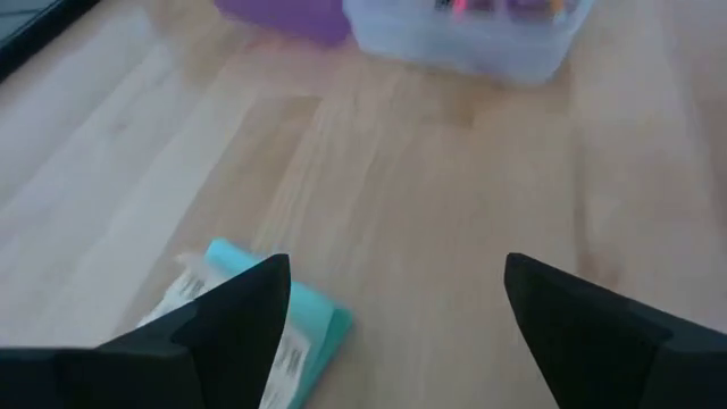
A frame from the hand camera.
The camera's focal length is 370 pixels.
If the jaws kept going straight ahead, would they pass within 3 cm of the pack at (309, 317)?
nope
Distance from the jaw tips to the pack at (309, 317) along the approach axis, in centimetres?
1.4
